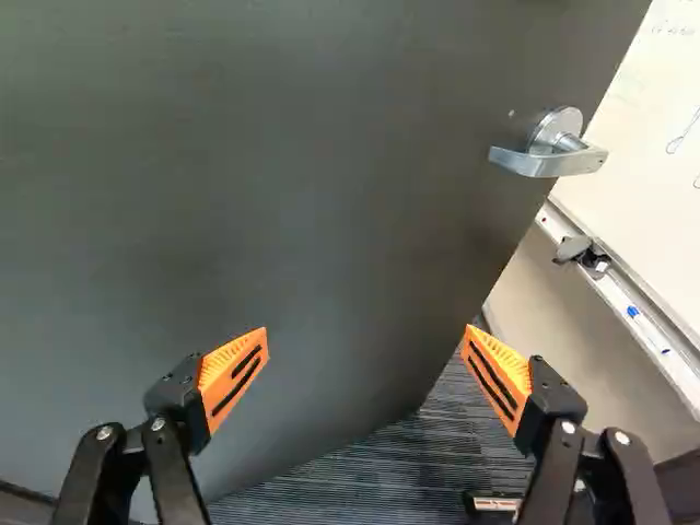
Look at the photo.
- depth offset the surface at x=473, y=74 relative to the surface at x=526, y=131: -7 cm
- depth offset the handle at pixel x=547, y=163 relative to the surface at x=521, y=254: -100 cm
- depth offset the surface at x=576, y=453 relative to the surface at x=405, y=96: -15 cm
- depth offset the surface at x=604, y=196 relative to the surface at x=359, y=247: 36 cm
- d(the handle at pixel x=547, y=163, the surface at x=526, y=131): 7 cm
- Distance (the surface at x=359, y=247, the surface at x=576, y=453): 29 cm
